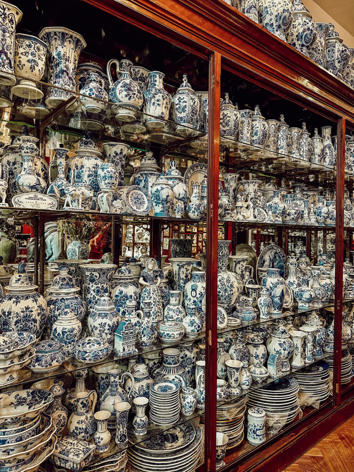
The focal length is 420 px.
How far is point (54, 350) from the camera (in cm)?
183.7
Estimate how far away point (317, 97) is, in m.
2.805
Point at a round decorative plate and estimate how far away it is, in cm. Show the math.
Position in the image: (168, 438)
Edges: (134, 446), (195, 432)
Size in pixels = sqrt((195 - 134)^2 + (446 - 432)^2) = 63 px
Real size ≈ 31.7 cm
Distance from the camera = focal length * real size / size in pixels = 420 * 31.7 / 63 = 211.3 cm
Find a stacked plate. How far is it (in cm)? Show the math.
Position in the image: (277, 399)
Edges: (248, 400), (298, 398)
Size in pixels = sqrt((298 - 248)^2 + (400 - 398)^2) = 50 px
Real size ≈ 32.5 cm
Distance from the camera = focal length * real size / size in pixels = 420 * 32.5 / 50 = 273.0 cm
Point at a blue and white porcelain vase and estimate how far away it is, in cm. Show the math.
Position in the image: (61, 63)
Edges: (58, 105), (62, 28)
Size in pixels = sqrt((62 - 58)^2 + (105 - 28)^2) = 77 px
Real size ≈ 35.6 cm
Distance from the camera = focal length * real size / size in pixels = 420 * 35.6 / 77 = 194.2 cm
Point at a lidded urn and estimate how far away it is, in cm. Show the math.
Position in the image: (185, 107)
Edges: (184, 135), (185, 74)
Size in pixels = sqrt((185 - 184)^2 + (135 - 74)^2) = 61 px
Real size ≈ 32.7 cm
Distance from the camera = focal length * real size / size in pixels = 420 * 32.7 / 61 = 225.1 cm
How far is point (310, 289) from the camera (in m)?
2.983
